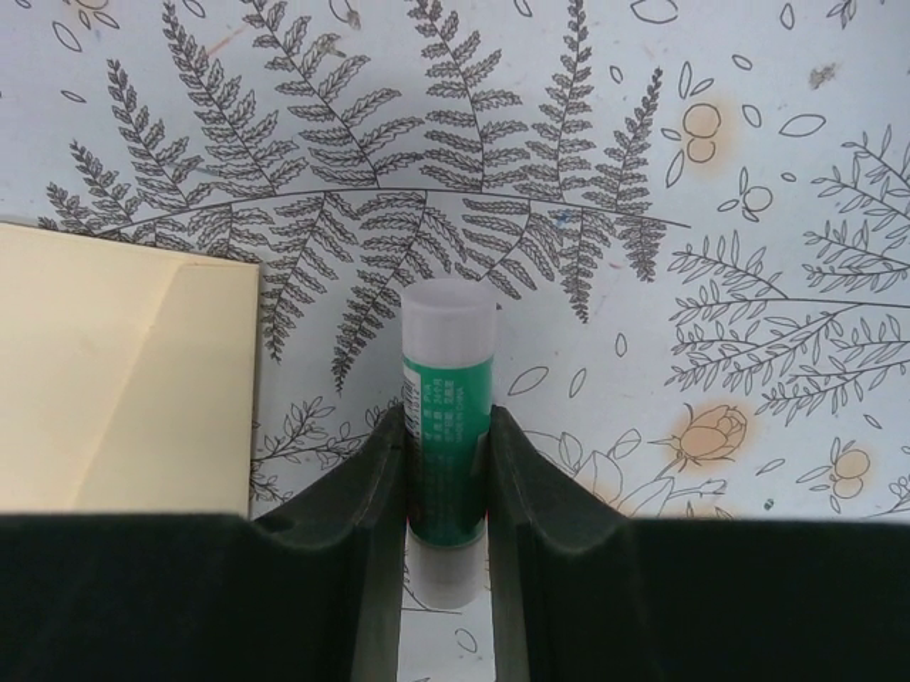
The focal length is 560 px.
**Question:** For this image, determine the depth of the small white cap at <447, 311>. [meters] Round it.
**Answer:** 0.10

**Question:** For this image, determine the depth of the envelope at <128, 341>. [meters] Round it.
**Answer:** 0.14

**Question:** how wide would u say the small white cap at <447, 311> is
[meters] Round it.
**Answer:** 0.02

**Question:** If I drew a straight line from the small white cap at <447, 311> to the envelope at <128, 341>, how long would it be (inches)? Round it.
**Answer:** 4

